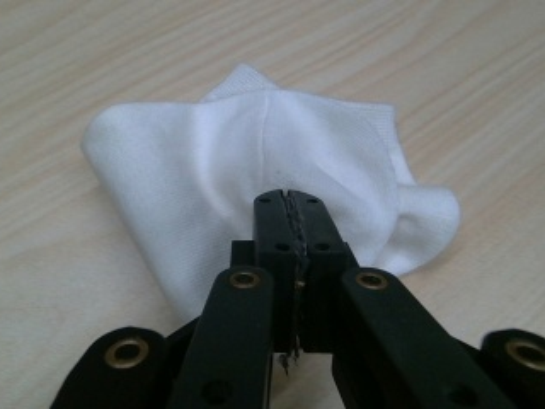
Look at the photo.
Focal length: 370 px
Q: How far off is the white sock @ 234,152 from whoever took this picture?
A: Roughly 96 millimetres.
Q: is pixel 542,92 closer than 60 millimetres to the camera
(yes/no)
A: no
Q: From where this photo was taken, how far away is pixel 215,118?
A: Depth: 101 millimetres.
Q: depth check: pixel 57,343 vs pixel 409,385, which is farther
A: The more distant is pixel 57,343.
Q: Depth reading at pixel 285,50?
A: Its depth is about 157 millimetres.
